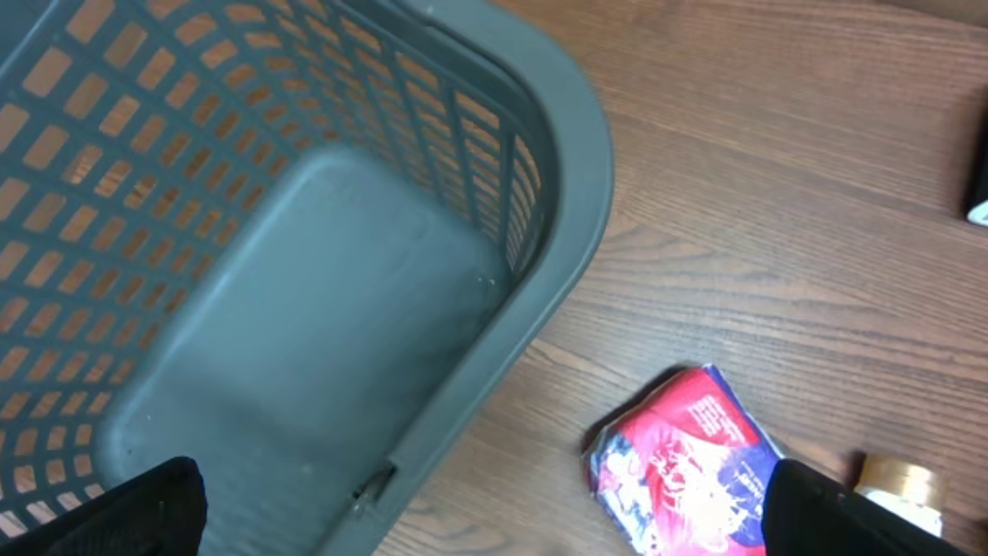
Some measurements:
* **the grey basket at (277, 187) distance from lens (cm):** 47
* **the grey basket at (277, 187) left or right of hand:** left
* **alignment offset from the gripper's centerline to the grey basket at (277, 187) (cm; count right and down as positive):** (-17, 5)
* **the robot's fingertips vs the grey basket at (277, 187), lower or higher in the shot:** lower
